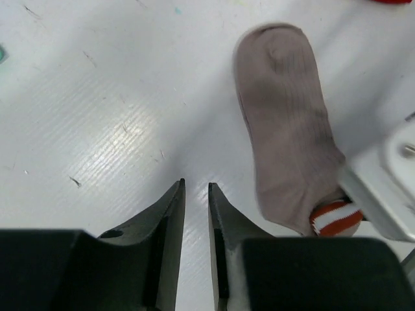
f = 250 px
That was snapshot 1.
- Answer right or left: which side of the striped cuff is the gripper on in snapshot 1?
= left
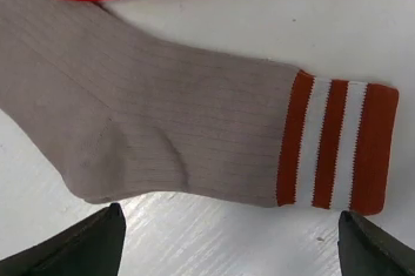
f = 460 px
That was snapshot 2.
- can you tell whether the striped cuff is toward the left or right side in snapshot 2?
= right
